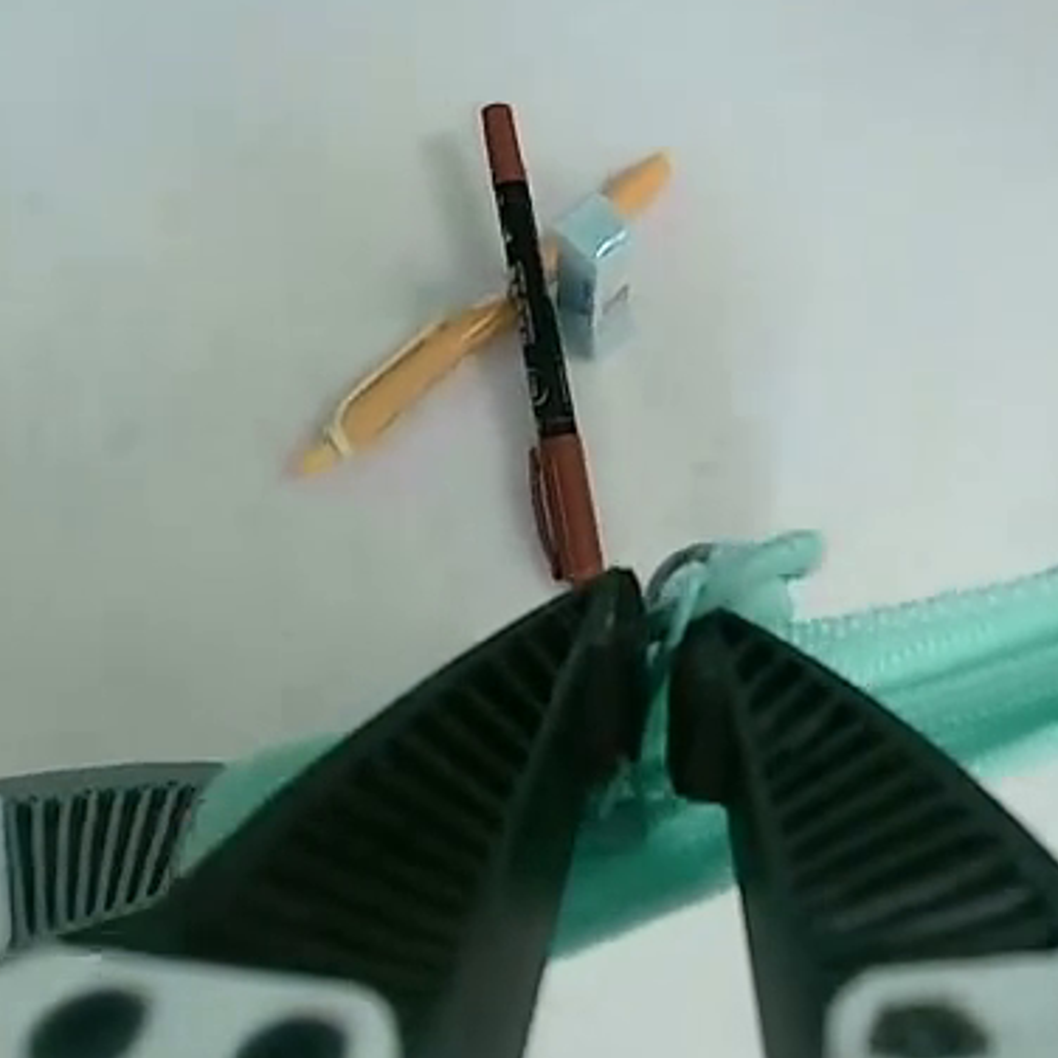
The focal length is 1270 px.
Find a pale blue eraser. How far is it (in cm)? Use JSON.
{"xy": [589, 234], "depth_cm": 30.5}
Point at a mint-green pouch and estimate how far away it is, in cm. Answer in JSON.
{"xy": [1014, 671], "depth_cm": 17.1}
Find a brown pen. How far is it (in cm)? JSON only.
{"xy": [558, 460], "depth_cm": 31.2}
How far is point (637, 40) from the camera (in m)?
0.369
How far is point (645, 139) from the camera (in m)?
0.362
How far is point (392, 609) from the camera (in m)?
0.318
